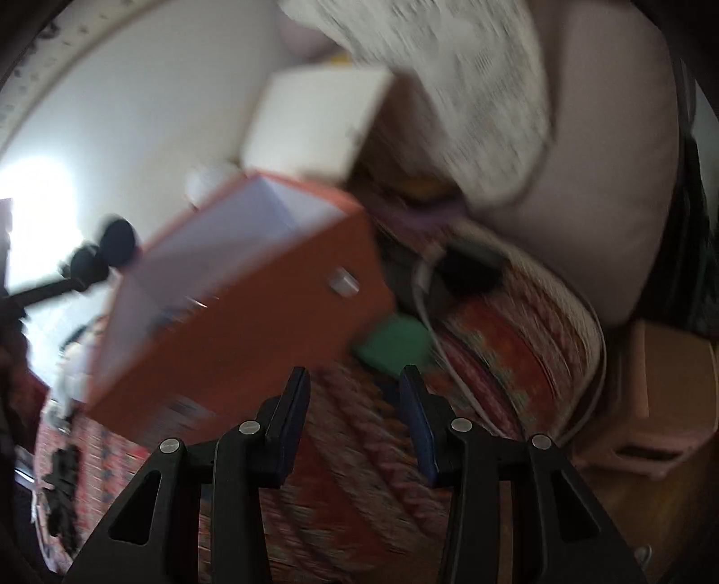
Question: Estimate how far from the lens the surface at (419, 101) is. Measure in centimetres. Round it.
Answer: The camera is 34 cm from the surface at (419, 101).

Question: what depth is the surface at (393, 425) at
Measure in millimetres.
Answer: Somewhere near 225 mm.

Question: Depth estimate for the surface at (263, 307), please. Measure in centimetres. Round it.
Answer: It's roughly 21 cm from the lens.

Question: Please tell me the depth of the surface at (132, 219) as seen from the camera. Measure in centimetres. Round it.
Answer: The depth is 65 cm.

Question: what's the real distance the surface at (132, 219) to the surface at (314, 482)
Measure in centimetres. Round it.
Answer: 92 cm or so.

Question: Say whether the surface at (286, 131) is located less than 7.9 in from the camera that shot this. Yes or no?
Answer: no

